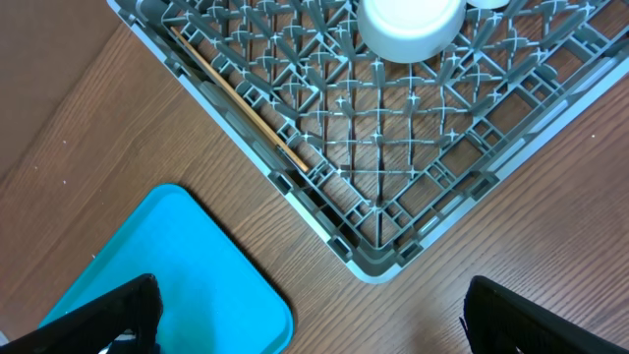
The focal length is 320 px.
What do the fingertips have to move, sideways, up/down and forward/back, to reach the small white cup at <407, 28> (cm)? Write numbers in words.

Nine centimetres right / seven centimetres up / twenty-eight centimetres forward.

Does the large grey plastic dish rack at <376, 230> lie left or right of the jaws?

Right.

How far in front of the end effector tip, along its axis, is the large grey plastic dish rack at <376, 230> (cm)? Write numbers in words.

Twenty-six centimetres.

